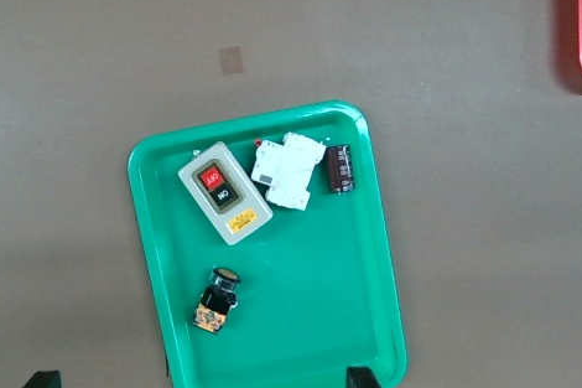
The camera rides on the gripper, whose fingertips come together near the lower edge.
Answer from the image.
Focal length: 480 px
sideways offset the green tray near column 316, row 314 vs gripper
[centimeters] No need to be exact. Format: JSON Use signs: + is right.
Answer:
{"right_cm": 10}
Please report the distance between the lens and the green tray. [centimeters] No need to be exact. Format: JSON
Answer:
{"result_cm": 56}
